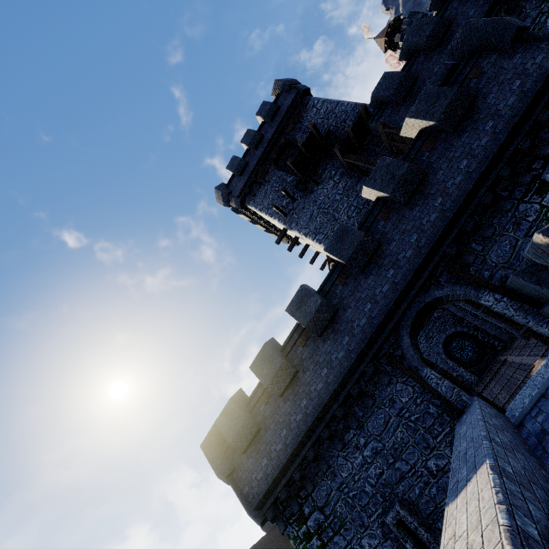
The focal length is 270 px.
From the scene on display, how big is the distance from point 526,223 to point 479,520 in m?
9.41

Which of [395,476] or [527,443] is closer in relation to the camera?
[527,443]

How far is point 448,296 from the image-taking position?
9484 millimetres

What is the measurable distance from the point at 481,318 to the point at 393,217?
18.9 metres

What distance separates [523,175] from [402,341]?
6644 mm

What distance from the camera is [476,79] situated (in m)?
10.0

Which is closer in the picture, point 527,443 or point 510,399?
point 527,443

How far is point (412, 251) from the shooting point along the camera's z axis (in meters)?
9.86

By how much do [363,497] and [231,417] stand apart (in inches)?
224

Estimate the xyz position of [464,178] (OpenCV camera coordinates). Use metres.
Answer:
(6.56, -3.30, 9.48)

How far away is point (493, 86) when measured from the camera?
9.65 metres

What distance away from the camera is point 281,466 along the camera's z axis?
34.8 ft

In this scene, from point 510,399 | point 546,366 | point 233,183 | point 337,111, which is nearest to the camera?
point 546,366

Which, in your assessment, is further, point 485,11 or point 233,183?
point 233,183

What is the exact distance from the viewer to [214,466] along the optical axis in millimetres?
11836

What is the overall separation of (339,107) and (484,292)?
1676 centimetres

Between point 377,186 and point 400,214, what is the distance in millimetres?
1363

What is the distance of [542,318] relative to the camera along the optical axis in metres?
7.77

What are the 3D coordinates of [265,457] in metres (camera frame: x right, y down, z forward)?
(-0.37, 7.43, 11.13)

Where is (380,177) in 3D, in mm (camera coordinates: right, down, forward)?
(4113, -3780, 10656)

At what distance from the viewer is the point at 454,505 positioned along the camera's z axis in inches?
135

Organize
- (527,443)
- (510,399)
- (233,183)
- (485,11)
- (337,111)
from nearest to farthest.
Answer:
(527,443)
(510,399)
(485,11)
(337,111)
(233,183)

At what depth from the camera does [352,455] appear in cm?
984
